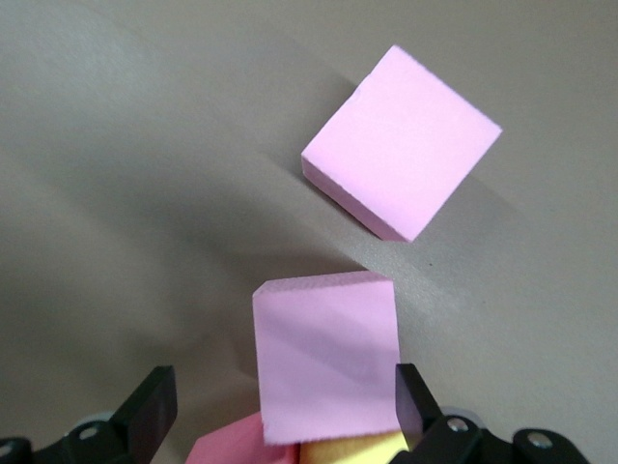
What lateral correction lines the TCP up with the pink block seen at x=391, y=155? Close to 0.045 m to the right.
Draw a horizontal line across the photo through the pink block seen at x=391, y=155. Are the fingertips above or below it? In the photo, the fingertips are below the pink block seen at x=391, y=155.
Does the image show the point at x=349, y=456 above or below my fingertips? The point at x=349, y=456 appears below the fingertips in the image.
